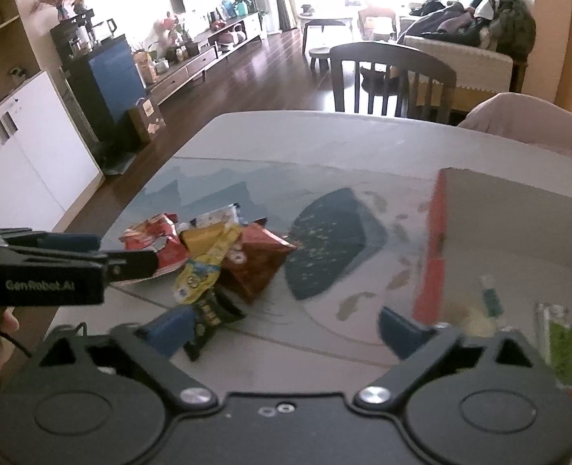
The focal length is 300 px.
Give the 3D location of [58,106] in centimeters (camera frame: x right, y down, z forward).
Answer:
(-146.4, -81.5, 141.7)

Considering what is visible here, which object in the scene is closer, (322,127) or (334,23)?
(322,127)

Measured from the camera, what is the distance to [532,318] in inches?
10.08

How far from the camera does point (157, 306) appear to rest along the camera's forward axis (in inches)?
13.88

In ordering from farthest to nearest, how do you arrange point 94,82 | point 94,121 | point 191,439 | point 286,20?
point 286,20
point 94,121
point 94,82
point 191,439

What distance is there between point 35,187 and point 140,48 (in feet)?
5.613

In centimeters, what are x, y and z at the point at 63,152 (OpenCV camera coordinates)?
(-145.7, -52.8, 155.2)

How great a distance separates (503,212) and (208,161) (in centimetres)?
48.1

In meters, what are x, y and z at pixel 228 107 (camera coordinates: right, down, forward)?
(-0.499, -1.082, 2.453)

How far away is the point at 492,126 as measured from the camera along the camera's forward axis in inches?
24.33

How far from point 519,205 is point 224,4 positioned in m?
4.365

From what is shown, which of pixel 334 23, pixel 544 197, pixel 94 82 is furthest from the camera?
pixel 334 23

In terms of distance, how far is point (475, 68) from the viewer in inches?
53.77

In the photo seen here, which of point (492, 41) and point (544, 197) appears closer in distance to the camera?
point (544, 197)

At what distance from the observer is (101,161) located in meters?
1.915

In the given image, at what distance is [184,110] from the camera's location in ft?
8.353

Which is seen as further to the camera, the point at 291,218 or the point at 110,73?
the point at 110,73

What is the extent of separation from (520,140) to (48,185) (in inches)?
90.44

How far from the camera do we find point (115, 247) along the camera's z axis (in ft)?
1.423

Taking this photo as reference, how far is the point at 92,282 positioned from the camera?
0.414 feet

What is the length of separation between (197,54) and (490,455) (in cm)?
334.5

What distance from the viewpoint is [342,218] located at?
0.403m

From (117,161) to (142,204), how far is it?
1910 mm
